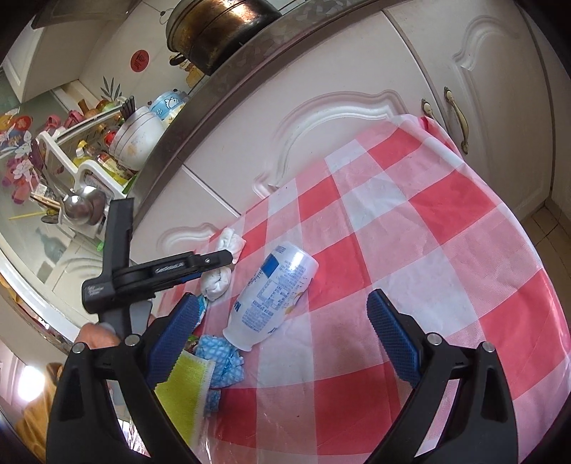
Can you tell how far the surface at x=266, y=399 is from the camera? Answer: 13.3 centimetres or so.
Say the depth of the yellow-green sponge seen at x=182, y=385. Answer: 12.8 centimetres, roughly.
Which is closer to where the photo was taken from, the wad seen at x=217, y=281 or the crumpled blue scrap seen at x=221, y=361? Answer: The crumpled blue scrap, I think.
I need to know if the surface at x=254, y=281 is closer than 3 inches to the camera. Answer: No.
